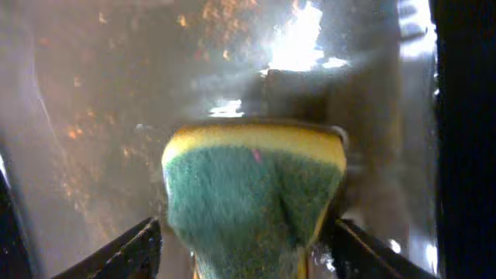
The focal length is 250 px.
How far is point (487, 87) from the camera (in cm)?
7.1
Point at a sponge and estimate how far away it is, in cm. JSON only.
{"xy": [253, 173], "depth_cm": 7.2}
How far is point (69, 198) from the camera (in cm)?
10.7
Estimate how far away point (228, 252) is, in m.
0.077
